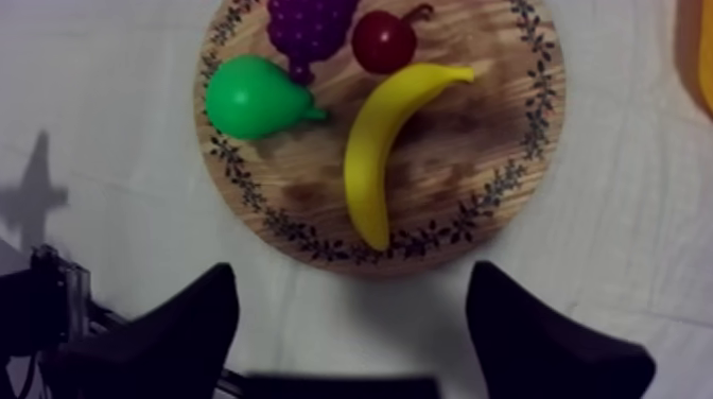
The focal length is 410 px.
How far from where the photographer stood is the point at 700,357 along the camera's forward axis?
277 mm

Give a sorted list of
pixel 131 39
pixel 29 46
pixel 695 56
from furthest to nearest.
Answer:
pixel 29 46 → pixel 131 39 → pixel 695 56

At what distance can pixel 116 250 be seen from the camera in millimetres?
371

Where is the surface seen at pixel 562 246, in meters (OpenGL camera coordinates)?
(0.152, -0.036, -0.296)

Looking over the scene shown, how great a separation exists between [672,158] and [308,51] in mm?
307

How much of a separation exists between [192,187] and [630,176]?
1.232ft

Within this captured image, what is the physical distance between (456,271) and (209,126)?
236 millimetres

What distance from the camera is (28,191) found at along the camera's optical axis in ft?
1.30

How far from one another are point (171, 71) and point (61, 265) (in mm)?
257

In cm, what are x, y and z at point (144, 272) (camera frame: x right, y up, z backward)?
(-22.4, -7.1, -36.5)

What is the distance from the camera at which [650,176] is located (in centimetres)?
28.0

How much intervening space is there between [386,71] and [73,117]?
358 millimetres

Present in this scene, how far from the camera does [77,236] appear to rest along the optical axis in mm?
381

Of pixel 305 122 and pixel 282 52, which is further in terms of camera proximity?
pixel 305 122

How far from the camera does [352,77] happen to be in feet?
1.03

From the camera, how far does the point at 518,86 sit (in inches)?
11.31

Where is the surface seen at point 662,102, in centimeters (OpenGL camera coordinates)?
(24.7, 8.3, -27.5)

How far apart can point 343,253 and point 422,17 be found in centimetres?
19.6

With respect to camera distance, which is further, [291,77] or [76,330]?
[76,330]

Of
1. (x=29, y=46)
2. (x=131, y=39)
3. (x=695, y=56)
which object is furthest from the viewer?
(x=29, y=46)

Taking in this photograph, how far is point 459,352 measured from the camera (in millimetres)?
313

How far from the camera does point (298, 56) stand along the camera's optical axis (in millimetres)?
285
